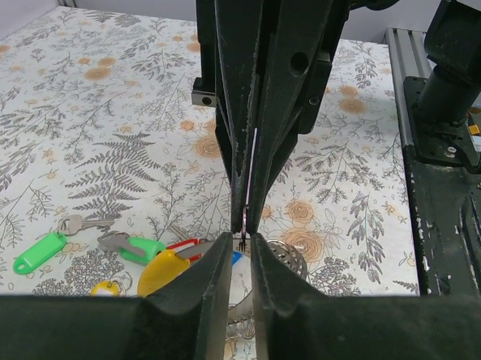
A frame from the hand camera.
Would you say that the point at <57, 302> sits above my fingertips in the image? nope
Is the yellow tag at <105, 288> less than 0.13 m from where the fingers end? nope
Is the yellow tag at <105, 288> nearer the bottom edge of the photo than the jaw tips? yep
